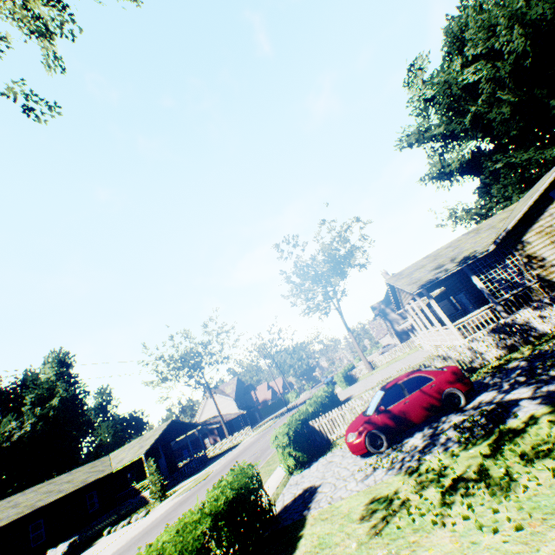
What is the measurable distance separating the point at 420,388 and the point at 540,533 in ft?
20.1

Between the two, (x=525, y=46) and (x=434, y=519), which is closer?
(x=434, y=519)

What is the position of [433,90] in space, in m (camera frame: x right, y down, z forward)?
(24.93, -29.93, 44.44)

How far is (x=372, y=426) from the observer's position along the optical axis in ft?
31.4

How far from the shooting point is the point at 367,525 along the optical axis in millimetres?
5973

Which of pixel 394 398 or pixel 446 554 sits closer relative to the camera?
pixel 446 554

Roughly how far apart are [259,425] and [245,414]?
35.5ft

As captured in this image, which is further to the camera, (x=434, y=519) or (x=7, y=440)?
(x=7, y=440)

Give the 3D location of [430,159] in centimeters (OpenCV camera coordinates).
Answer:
(2629, -2033, 4766)

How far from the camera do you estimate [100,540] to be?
2222 centimetres

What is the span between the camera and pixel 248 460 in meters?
21.9

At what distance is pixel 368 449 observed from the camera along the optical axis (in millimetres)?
10109

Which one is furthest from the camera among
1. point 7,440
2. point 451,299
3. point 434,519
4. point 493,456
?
point 7,440

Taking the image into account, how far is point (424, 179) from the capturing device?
53.3 metres

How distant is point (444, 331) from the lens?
16844 millimetres

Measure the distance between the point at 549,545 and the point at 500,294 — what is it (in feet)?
62.5

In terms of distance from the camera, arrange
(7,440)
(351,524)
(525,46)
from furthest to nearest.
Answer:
(7,440), (525,46), (351,524)

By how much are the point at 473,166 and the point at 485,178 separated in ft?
15.7

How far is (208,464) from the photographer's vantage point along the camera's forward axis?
3412 cm

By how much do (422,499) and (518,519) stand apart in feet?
6.67

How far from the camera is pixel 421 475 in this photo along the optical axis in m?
6.73

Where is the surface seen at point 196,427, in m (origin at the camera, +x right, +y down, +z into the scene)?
(-11.42, 21.20, 39.09)

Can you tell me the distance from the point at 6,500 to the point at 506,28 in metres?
71.0
